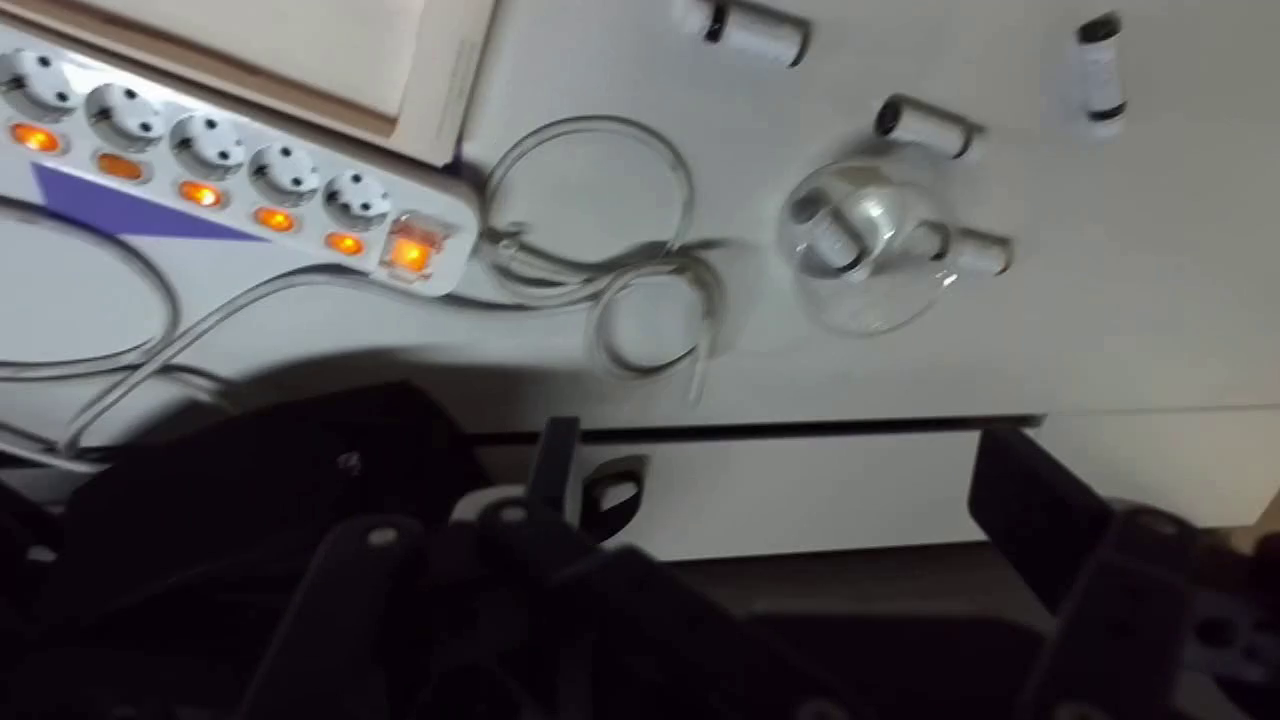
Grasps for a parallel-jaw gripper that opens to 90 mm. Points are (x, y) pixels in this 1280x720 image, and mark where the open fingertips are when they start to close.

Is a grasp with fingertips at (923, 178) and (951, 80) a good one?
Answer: Yes

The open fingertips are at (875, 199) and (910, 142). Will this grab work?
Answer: No

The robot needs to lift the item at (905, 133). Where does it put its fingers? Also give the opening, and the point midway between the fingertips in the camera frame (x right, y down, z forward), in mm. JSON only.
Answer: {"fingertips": [[913, 158], [943, 96]], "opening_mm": 45, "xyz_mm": [199, -166, 516]}

